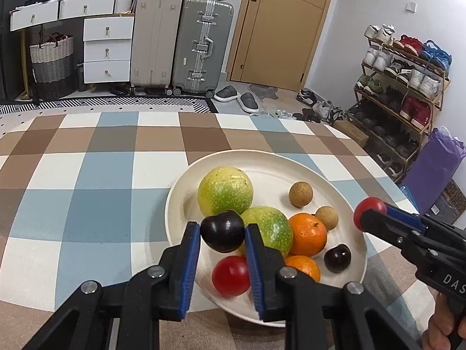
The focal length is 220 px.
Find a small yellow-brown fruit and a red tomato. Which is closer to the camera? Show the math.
Small yellow-brown fruit: at (301, 192), depth ≈ 27.1 cm
Red tomato: at (231, 280), depth ≈ 16.3 cm
Compare the depths: 16.3 < 27.1
Closer: red tomato
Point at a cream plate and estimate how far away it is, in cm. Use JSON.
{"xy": [273, 174], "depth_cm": 32.1}
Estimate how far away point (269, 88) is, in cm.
281.2
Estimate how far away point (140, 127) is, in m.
0.37
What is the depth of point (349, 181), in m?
0.38
